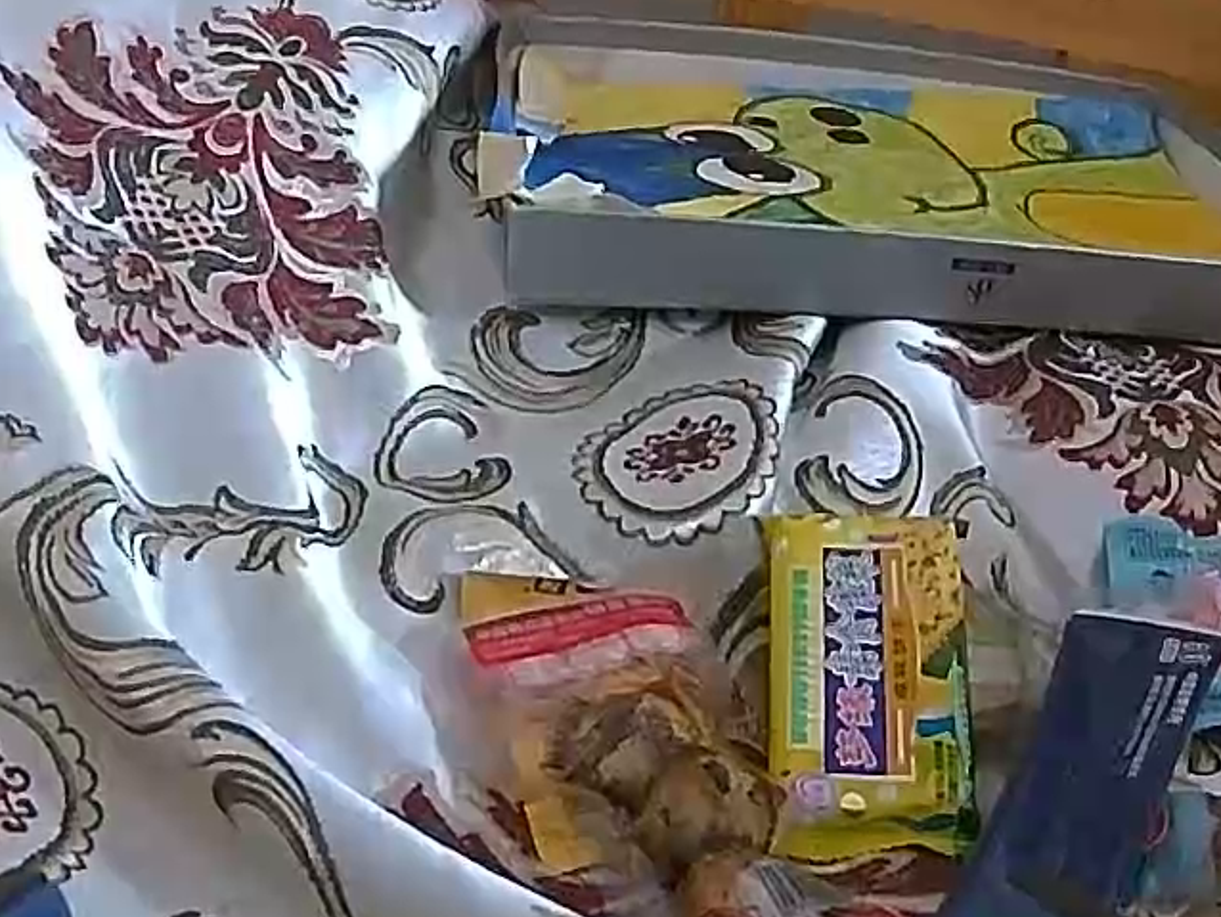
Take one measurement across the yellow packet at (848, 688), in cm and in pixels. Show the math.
True size ≈ 5.3 cm
Edges: (767, 691), (970, 684)
Size in pixels = √((970 − 767)² + (691 − 684)²) = 203 px
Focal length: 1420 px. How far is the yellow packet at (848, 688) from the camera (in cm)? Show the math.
Distance from the camera = focal length × true size / size in pixels = 1420 × 5.3 / 203 = 37.1 cm
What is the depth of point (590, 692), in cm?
34.8
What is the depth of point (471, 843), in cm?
31.8
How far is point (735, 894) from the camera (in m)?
0.287
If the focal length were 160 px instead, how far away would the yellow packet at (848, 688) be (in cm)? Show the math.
Distance from the camera = focal length × true size / size in pixels = 160 × 5.3 / 203 = 4.2 cm
